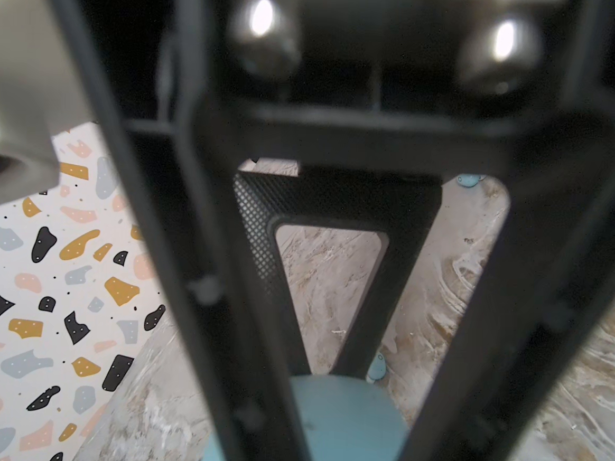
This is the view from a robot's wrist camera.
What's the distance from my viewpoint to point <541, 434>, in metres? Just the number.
0.206

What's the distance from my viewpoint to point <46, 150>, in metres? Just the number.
0.079

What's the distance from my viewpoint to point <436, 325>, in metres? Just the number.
0.292

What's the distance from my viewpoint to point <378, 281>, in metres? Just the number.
0.105

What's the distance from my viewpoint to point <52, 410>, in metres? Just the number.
0.514

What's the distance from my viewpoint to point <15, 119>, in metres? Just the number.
0.072

